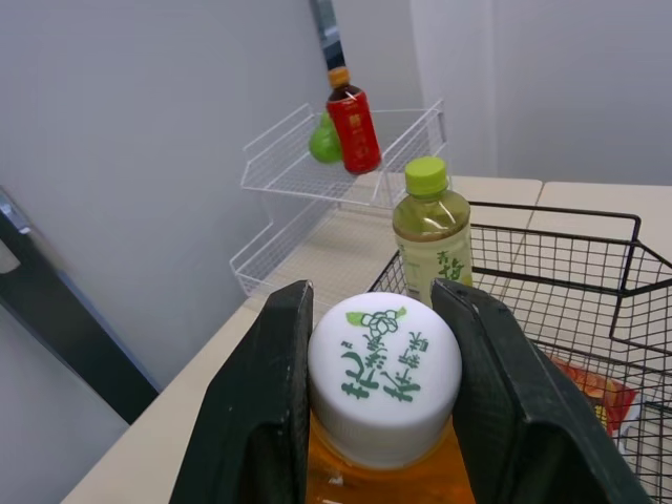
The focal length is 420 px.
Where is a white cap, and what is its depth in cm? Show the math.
Location: (383, 356)
Opposite edges: (379, 293), (392, 467)
Span in pixels = √((392 − 379)² + (467 − 293)²) = 174 px
Real span ≈ 3.2 cm
Depth = focal length × real span / span in pixels = 420 × 3.2 / 174 = 7.7 cm
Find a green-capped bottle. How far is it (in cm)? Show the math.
Location: (431, 221)
Opposite edges: (395, 232), (470, 230)
Span in pixels = √((470 − 395)² + (232 − 230)²) = 75 px
Real span ≈ 5.6 cm
Depth = focal length × real span / span in pixels = 420 × 5.6 / 75 = 31.4 cm
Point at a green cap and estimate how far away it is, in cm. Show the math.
Location: (425, 172)
Opposite edges: (405, 177), (446, 174)
Span in pixels = √((446 − 405)² + (177 − 174)²) = 41 px
Real span ≈ 2.9 cm
Depth = focal length × real span / span in pixels = 420 × 2.9 / 41 = 29.7 cm
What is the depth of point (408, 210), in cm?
31.9
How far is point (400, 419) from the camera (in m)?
0.071
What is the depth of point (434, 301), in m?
0.095
